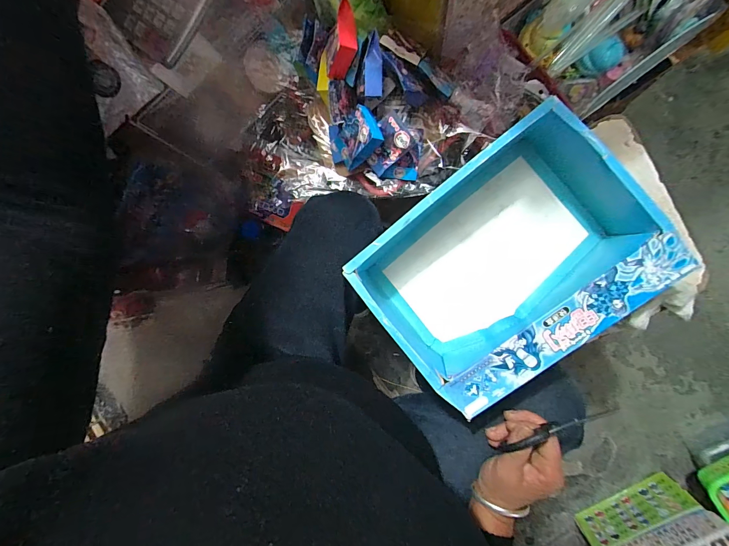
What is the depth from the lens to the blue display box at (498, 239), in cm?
36.7
